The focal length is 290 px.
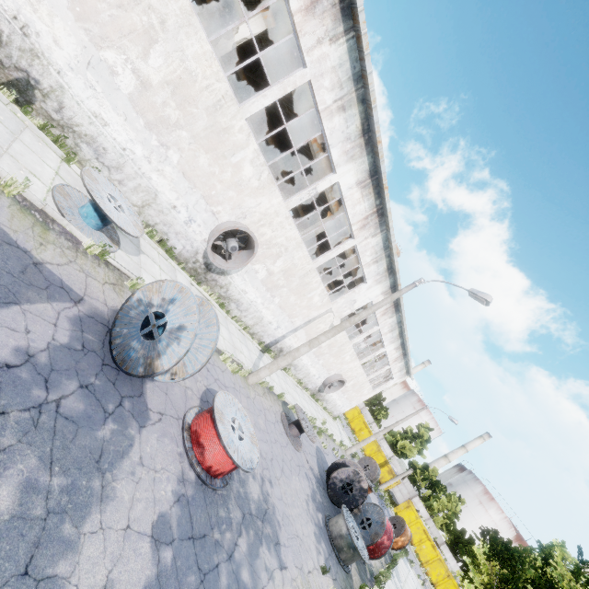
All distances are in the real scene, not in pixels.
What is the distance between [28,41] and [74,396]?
886cm

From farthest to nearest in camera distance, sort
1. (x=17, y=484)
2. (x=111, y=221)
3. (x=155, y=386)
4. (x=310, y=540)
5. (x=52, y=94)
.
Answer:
1. (x=310, y=540)
2. (x=52, y=94)
3. (x=111, y=221)
4. (x=155, y=386)
5. (x=17, y=484)

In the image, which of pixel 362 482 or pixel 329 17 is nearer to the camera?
pixel 329 17

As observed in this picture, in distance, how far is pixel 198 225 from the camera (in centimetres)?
1216

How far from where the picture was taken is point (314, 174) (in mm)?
25016

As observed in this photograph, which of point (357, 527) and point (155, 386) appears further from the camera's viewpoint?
point (357, 527)

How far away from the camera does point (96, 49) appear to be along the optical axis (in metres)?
7.83

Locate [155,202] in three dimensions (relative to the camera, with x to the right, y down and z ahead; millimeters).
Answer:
(-5140, -3433, 10930)

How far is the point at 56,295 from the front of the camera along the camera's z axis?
5574 mm

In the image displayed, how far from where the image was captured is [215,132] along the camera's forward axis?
10.1 metres

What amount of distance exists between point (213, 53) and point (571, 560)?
35.5 m

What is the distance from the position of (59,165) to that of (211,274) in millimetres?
6898

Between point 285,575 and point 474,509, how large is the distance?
76.7m

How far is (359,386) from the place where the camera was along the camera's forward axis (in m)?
30.1

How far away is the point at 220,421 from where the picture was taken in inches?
269

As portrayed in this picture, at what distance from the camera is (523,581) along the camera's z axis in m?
14.8

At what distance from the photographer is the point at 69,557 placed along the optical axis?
11.6 feet

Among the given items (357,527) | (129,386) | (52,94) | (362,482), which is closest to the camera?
(129,386)

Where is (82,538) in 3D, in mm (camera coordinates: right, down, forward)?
(-2725, 3139, 3783)

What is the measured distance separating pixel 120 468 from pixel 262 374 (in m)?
8.35

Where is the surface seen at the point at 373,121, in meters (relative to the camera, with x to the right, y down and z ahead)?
(3.10, -6.83, 11.60)

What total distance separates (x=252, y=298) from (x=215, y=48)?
10.7 m

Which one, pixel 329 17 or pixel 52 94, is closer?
pixel 52 94
